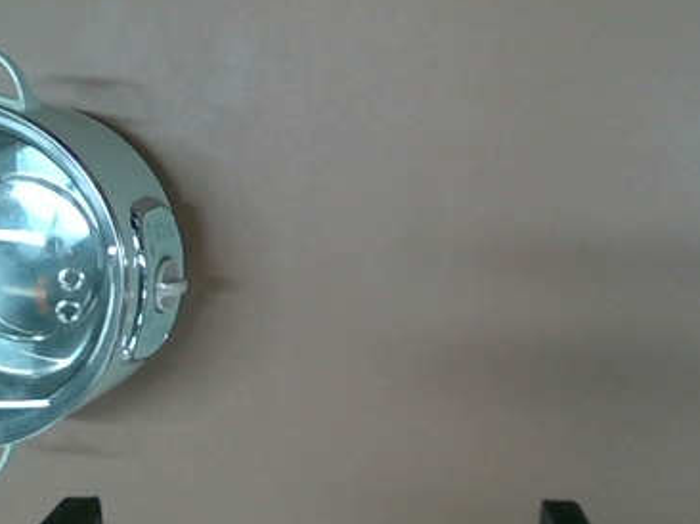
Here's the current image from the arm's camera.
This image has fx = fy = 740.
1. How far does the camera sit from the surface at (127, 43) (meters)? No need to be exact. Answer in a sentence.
The surface at (127, 43) sits 0.61 metres from the camera.
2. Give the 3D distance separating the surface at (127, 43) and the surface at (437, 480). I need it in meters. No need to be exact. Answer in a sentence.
The Euclidean distance from the surface at (127, 43) to the surface at (437, 480) measures 0.45 metres.
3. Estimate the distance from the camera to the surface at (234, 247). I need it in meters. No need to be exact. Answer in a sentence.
The surface at (234, 247) sits 0.63 metres from the camera.
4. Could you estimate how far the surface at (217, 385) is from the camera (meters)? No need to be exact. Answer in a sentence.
The surface at (217, 385) is at a depth of 0.64 metres.
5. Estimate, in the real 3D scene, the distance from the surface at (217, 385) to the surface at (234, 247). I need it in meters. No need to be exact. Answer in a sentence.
Taking depth into account, the surface at (217, 385) and the surface at (234, 247) are 0.12 metres apart.
